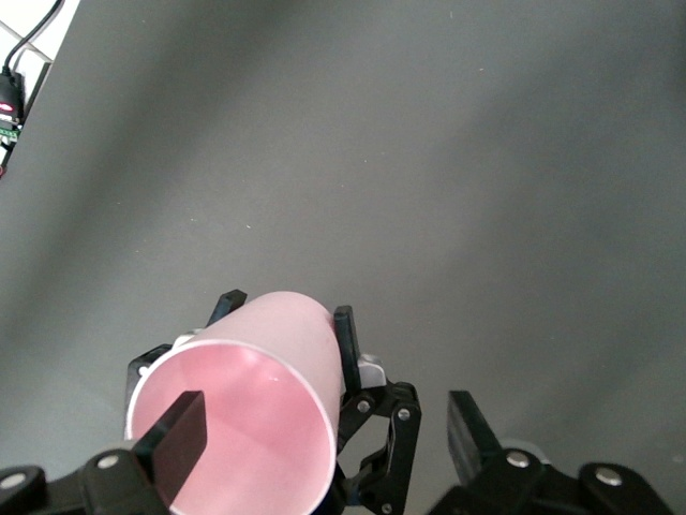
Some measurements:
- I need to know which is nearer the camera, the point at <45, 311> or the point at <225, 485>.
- the point at <225, 485>
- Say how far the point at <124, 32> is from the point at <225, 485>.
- 0.526 m
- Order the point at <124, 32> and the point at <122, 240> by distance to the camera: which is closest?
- the point at <124, 32>
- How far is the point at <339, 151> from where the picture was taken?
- 0.508 m
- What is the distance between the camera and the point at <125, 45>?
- 0.488 m
